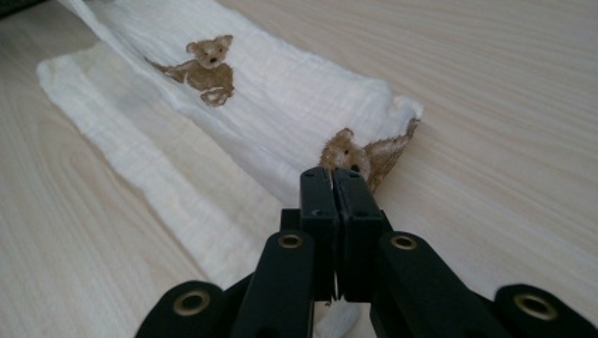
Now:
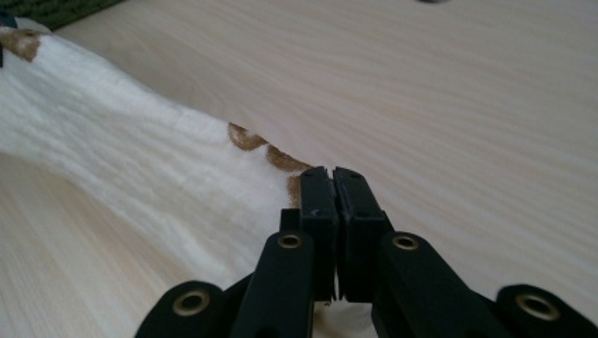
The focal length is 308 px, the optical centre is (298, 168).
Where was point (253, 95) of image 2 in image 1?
[305, 23]
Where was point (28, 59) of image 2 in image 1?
out of view
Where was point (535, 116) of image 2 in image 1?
[579, 36]
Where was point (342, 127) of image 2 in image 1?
[392, 48]
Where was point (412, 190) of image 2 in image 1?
[462, 96]
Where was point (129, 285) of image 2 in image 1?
[210, 166]
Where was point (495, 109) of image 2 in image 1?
[539, 32]
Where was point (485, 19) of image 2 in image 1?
out of view
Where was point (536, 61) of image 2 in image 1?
out of view
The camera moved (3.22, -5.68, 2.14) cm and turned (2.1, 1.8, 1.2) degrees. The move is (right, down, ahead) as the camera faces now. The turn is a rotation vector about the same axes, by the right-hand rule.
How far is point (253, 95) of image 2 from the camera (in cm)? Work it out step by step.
Same point in image 1: (305, 23)
Lens distortion: small
Without the rotation = (305, 23) rotated by (-2.1, -1.8, -1.2) degrees = (292, 37)
Shift in y = 37 - 95 = -58 px
Pixels from centre = 37 - 168 = -131 px
Depth = (focal length * move down - pixels from centre * move ahead) / shift = (308 * (-5.68) - (-131) * 2.14) / (-58) = (-1749.44 - (-280.34)) / (-58) = -1469.1 / (-58) = 25.3 cm
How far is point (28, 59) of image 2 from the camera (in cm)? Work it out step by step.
Same point in image 1: out of view, so can't triangulate
Estimated depth: about 13.1 cm
